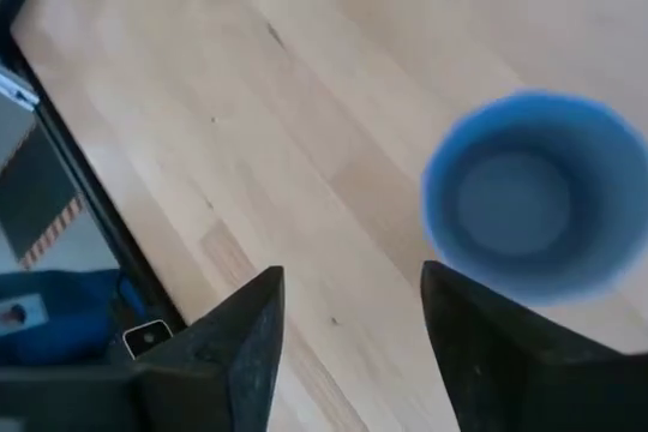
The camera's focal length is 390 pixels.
remaining gripper advance to the mug:
4.8 inches
the mug lateral side relative to the gripper:
right
